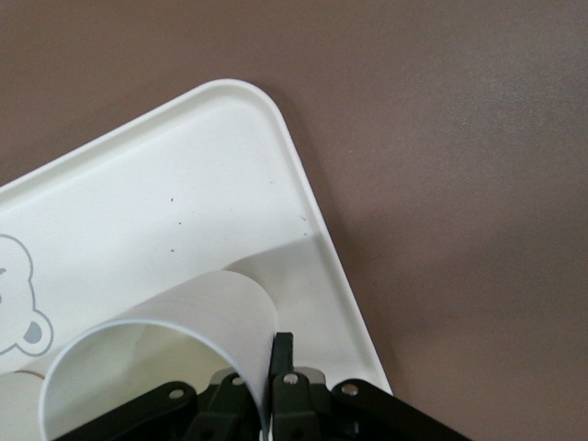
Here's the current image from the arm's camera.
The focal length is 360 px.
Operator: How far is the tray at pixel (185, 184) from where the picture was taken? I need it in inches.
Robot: 8.1
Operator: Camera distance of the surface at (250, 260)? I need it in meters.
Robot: 0.203
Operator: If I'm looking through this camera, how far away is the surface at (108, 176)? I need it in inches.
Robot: 8.4
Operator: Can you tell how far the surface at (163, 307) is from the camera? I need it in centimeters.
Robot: 12.5
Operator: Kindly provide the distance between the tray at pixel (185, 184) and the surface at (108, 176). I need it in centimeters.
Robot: 5.0
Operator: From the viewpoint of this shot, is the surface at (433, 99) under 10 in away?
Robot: Yes.
